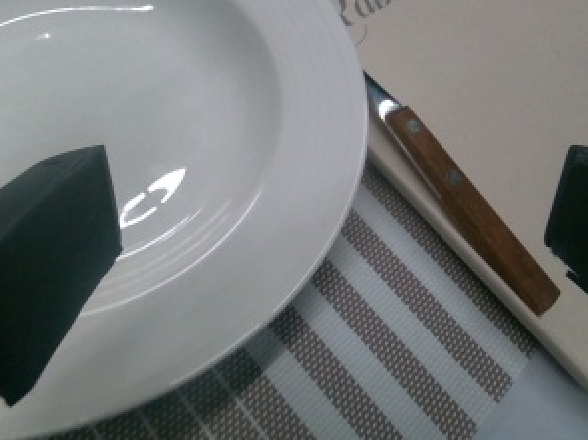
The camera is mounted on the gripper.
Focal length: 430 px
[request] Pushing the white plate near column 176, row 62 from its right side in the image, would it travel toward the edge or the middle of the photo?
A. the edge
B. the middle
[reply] A
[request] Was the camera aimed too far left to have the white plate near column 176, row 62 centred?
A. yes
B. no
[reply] B
